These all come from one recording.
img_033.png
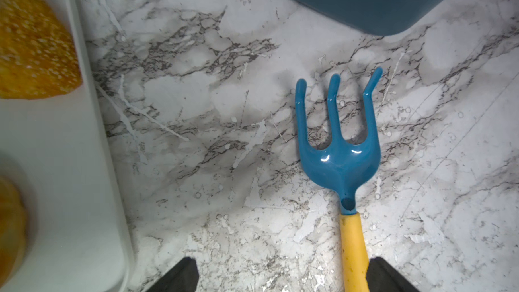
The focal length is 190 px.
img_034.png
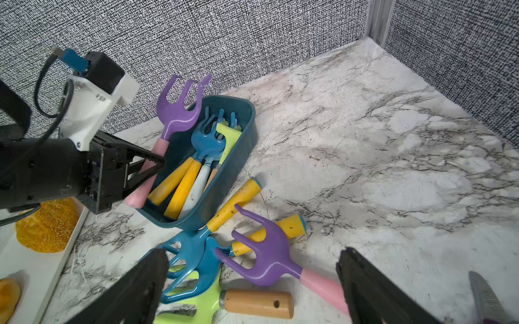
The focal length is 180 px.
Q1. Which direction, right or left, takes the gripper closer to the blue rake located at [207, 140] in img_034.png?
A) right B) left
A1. B

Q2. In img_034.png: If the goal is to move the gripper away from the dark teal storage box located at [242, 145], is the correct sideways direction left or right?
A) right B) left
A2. A

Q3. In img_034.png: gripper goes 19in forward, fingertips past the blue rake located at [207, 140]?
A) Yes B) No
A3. A

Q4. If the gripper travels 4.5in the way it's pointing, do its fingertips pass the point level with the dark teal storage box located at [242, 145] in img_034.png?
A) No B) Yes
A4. A

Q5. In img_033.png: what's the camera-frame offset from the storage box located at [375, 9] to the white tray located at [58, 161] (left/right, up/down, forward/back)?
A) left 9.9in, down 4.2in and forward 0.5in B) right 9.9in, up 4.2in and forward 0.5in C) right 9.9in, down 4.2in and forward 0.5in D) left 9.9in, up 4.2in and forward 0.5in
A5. A

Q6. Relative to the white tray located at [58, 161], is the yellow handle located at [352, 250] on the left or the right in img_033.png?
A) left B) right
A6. B

